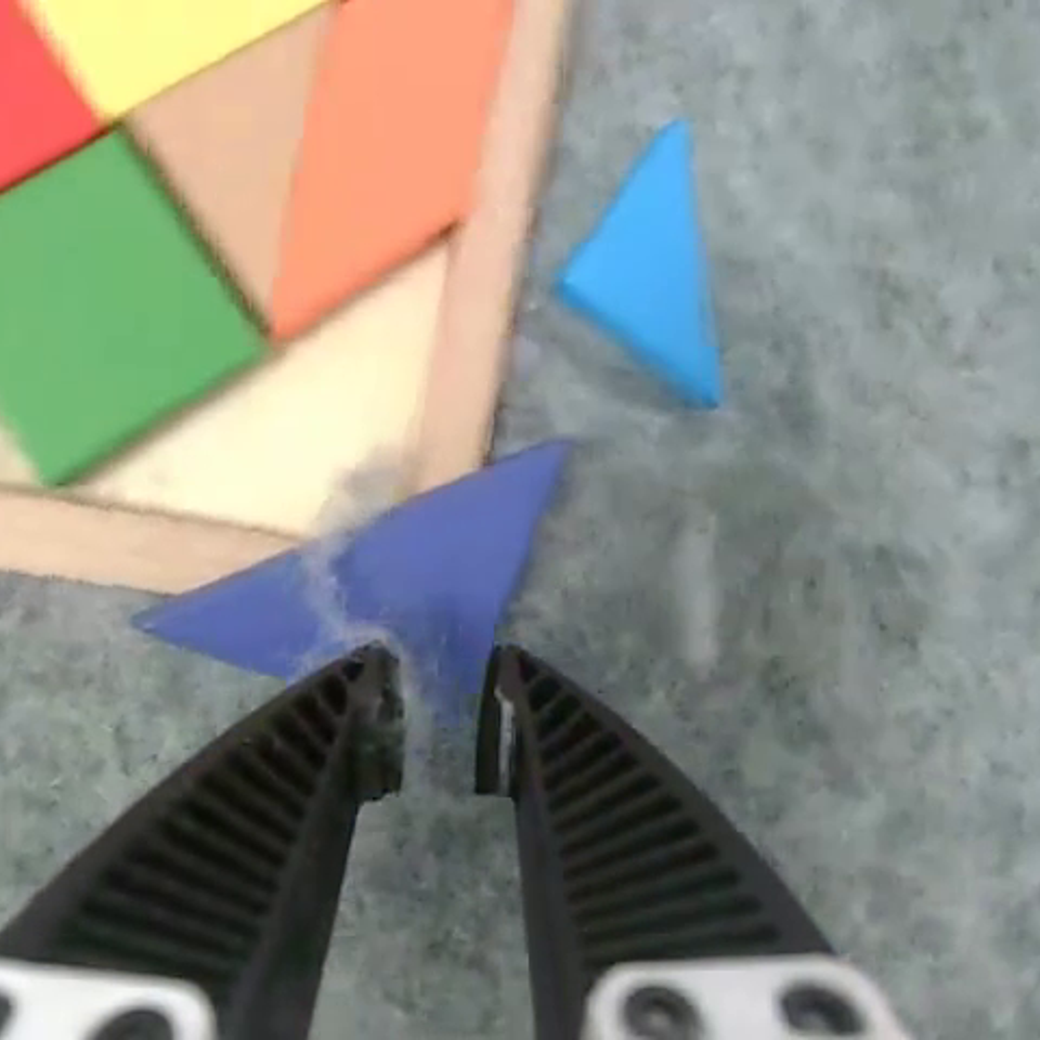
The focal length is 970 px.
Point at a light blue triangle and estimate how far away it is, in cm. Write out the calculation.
Pixel: (655, 274)
Edges: (556, 281), (704, 262)
Size in pixels = sqrt((704 - 556)^2 + (281 - 262)^2) = 149 px
True size ≈ 2.5 cm
Depth = focal length * true size / size in pixels = 970 * 2.5 / 149 = 16.3 cm
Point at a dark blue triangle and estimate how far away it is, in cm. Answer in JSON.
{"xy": [393, 575], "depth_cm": 14.3}
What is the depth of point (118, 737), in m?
0.15
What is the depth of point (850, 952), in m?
0.18
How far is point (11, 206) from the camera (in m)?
0.13
